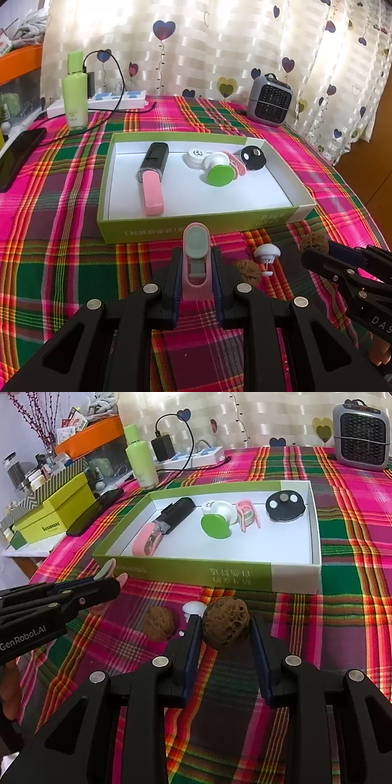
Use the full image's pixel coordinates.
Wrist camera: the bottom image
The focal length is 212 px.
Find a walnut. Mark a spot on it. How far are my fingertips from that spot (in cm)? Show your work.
Where the fingertips would meet: pixel (225, 625), depth ≈ 12.9 cm
Walnut: pixel (225, 622), depth ≈ 10.6 cm
Forward = object depth - fingertip depth = 10.6 - 12.9 = -2.3 cm
Right of the fingertips ≈ 0.0 cm
Down from the fingertips ≈ -0.8 cm
Total distance = sqrt(forward^2 + right^2 + down^2) = sqrt((-2.3)^2 + 0.0^2 + (-0.8)^2) = 2.4 cm
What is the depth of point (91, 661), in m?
0.157
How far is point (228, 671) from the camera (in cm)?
13.7
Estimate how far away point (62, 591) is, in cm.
12.7
